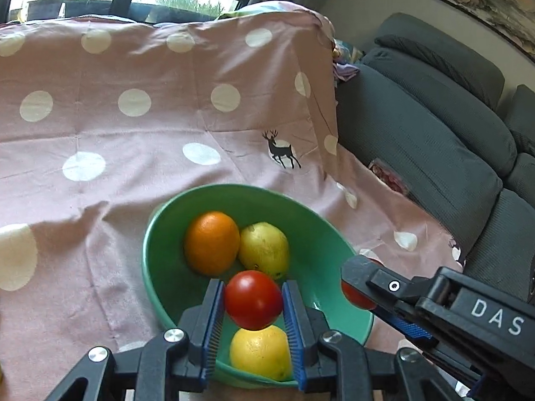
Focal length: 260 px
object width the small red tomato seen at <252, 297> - 0.03 meters
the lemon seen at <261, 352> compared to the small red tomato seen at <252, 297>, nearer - the small red tomato
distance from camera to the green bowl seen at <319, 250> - 0.28 meters
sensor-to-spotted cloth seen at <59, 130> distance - 0.31 meters
